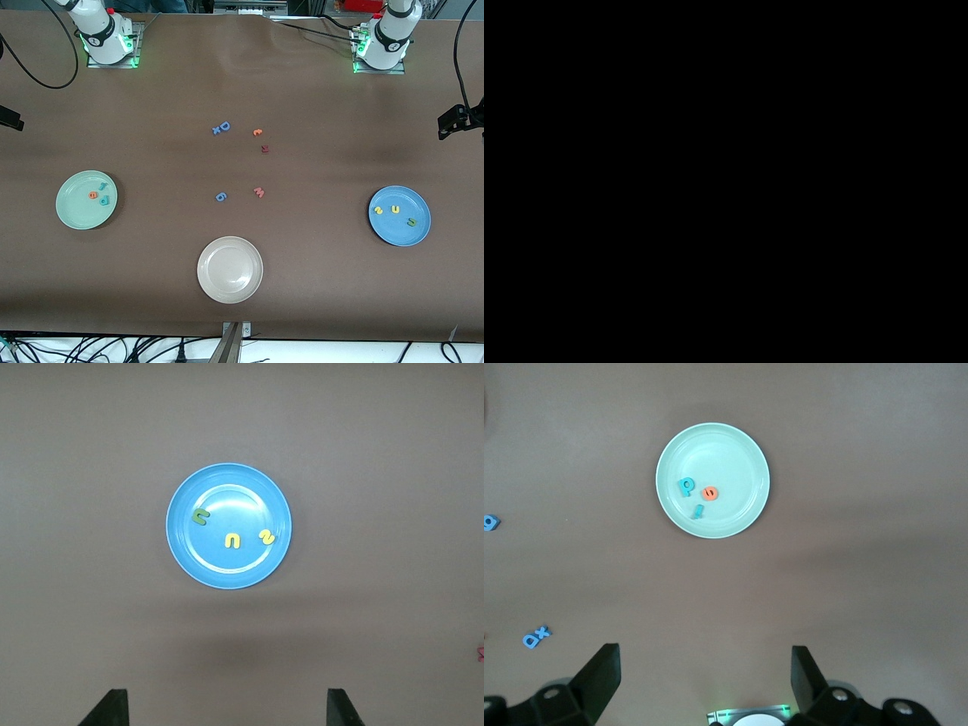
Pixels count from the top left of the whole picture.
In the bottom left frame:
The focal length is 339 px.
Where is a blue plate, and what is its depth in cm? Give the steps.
Position in the image: (231, 486)
Endpoints: (165, 526), (292, 526)
Size in the image = 292 − 165 = 127 px
True size ≈ 19.9 cm
Depth = focal length × true size ÷ size in the image = 339 × 19.9 ÷ 127 = 53.1 cm
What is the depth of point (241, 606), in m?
0.569
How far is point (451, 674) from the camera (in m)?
0.578
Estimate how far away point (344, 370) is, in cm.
52.0
